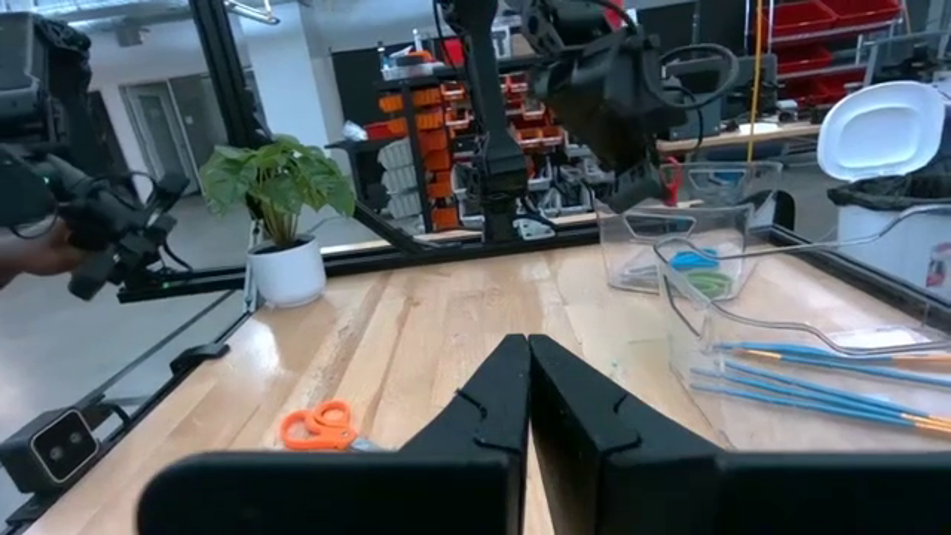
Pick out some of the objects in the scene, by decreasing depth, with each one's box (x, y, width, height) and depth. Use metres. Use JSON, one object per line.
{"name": "red storage bin", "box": [777, 45, 57, 29], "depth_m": 4.396}
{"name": "red storage bin", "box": [813, 70, 52, 34], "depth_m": 4.321}
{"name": "orange storage bin", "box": [428, 180, 25, 19], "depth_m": 2.973}
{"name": "orange storage bin", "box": [425, 150, 27, 22], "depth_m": 2.894}
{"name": "orange storage bin", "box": [379, 95, 24, 18], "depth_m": 2.876}
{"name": "orange storage bin", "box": [419, 129, 30, 24], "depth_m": 2.854}
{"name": "orange storage bin", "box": [412, 88, 31, 19], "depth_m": 2.724}
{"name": "white trash can", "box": [817, 82, 134, 217], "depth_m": 1.855}
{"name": "potted green plant", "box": [199, 135, 156, 173], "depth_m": 0.634}
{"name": "clear plastic bin", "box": [594, 162, 188, 131], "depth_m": 0.540}
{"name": "clear plastic bin", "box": [654, 236, 297, 214], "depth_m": 0.400}
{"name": "orange scissors", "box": [279, 400, 103, 52], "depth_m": 0.400}

